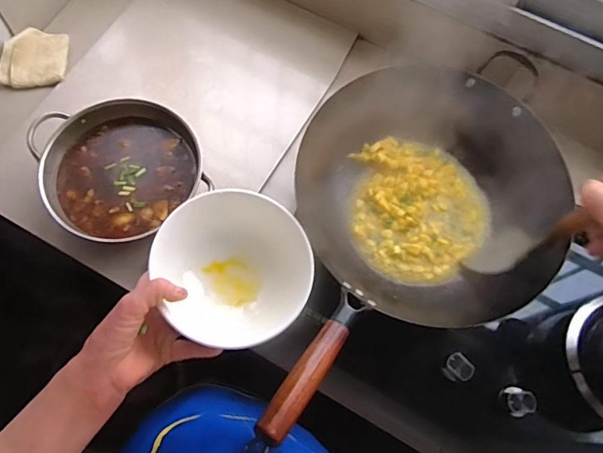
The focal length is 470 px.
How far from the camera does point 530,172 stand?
2.109ft

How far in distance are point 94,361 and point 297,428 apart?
15.34 inches

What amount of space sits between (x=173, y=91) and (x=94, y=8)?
235 mm

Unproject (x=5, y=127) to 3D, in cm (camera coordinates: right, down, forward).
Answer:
(-48.2, -16.1, 73.2)

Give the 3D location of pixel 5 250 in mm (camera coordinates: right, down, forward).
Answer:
(-759, 61, 1154)

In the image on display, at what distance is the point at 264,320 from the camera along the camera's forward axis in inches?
17.10

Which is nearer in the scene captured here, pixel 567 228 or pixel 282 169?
pixel 567 228

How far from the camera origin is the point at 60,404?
0.367 m

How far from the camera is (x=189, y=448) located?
48.6 cm

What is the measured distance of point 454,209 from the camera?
744 millimetres

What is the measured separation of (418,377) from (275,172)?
530 millimetres

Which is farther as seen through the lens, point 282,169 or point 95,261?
point 282,169

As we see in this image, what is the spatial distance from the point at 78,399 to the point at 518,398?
59.6 centimetres

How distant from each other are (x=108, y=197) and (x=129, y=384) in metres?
0.347

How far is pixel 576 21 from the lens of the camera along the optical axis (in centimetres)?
68.4

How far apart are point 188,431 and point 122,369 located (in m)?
0.194

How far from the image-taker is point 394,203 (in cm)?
72.8

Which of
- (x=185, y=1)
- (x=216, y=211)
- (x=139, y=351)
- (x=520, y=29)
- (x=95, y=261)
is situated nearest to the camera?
(x=139, y=351)

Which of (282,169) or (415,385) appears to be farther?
(415,385)

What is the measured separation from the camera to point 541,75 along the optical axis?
2.319ft

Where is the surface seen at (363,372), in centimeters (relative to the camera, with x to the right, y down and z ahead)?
(13.5, 32.3, 105.3)

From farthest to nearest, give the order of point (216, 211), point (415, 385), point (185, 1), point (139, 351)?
point (415, 385) → point (185, 1) → point (216, 211) → point (139, 351)

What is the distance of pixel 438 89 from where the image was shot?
62.2 cm
